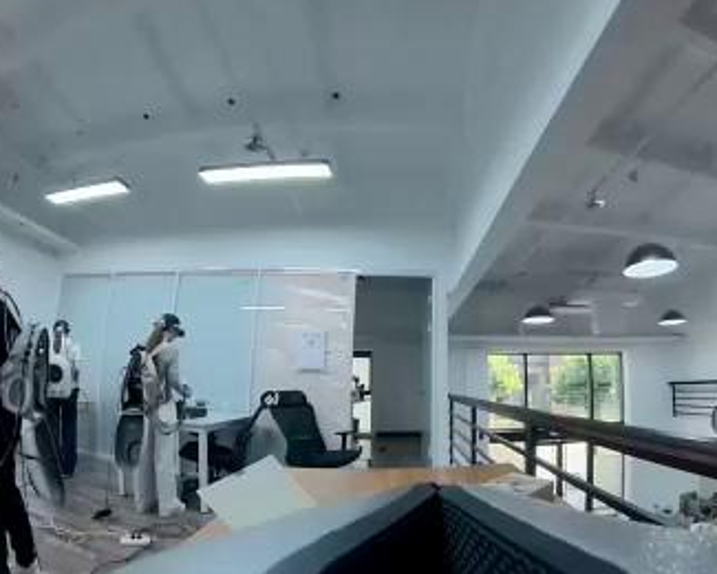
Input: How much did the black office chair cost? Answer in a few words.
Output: Can't tell from the photo.
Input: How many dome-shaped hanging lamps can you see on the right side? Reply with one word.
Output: Three
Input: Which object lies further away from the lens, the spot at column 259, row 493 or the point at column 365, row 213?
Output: The point at column 365, row 213
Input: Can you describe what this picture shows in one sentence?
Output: It shows a bright upper-level office where people wearing headsets and backpacks stand near a white table, with a black office chair, frosted glass panels and a dark railing nearby.
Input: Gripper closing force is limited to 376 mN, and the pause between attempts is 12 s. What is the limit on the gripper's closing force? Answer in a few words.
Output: 376 mN
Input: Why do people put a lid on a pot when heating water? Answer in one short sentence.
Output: A lid keeps heat in, so the water boils sooner.
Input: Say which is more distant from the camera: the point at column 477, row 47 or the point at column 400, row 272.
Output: The point at column 400, row 272
